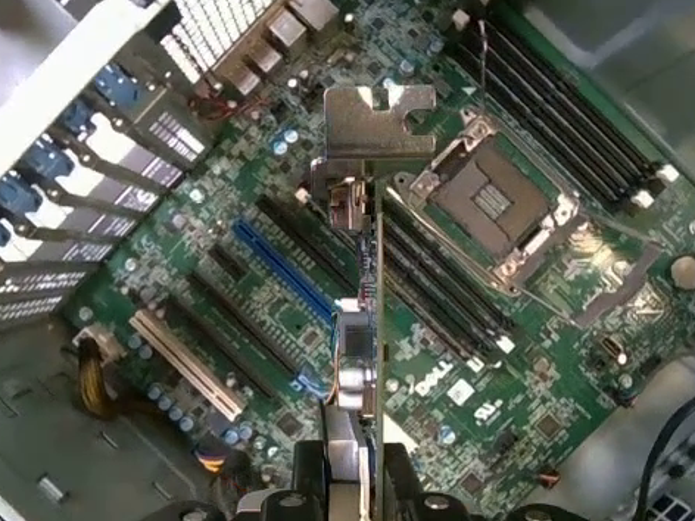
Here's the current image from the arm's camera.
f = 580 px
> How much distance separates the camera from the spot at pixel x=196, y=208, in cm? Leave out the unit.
34.8
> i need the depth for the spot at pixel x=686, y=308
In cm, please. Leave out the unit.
35.7
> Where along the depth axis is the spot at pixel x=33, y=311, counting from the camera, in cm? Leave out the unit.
30.6
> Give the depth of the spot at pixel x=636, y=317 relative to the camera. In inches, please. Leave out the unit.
14.0
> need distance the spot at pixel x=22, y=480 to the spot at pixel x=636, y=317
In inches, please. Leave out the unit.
13.2
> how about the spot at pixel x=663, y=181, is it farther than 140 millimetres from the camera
Yes.
